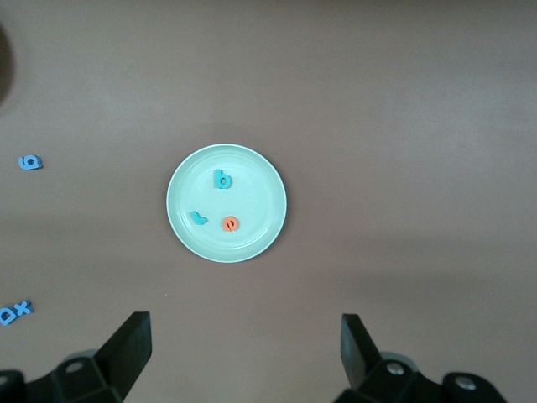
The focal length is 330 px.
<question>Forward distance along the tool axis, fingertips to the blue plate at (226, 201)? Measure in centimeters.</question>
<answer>Around 39.6 cm to go.</answer>
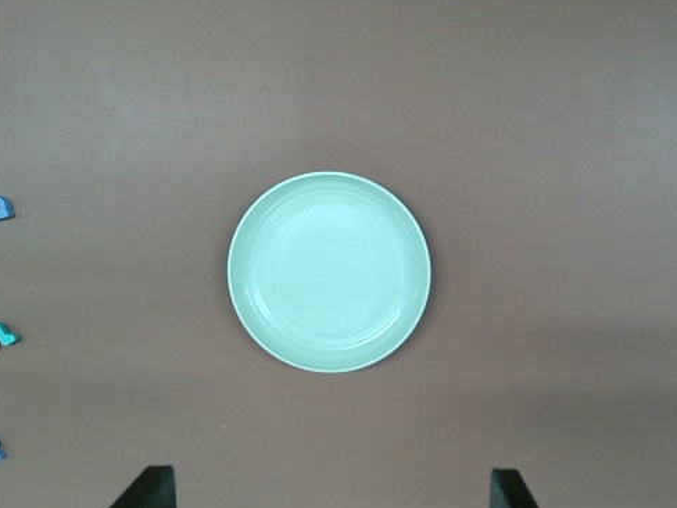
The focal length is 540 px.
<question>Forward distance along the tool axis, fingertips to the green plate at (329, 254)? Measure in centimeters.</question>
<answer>Around 38.4 cm to go.</answer>
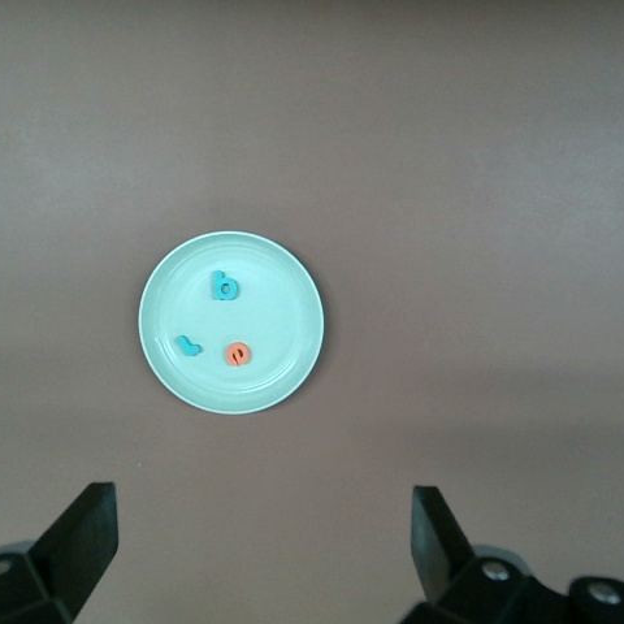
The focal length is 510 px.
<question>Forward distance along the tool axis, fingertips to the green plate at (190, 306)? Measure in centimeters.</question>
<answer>Around 39.8 cm to go.</answer>
